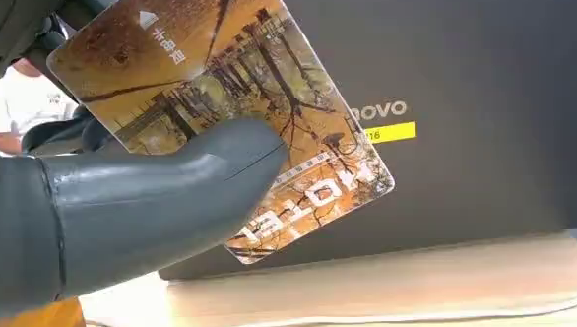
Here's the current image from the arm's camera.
Q: is the point at x=38, y=321 nearer to camera compared to the point at x=376, y=214
A: Yes.
Q: i need the depth for the point at x=394, y=152
(in millimetres)
A: 346
Q: I want to know how far the point at x=381, y=134 is from the point at x=38, y=321. (in millimetres)
A: 301
Q: How far away does the point at x=381, y=134 sit from the point where this was shot (millimetres)?
A: 337
Q: what's the real distance the point at x=376, y=214 to the point at x=394, y=152
(in millimetres)
A: 62
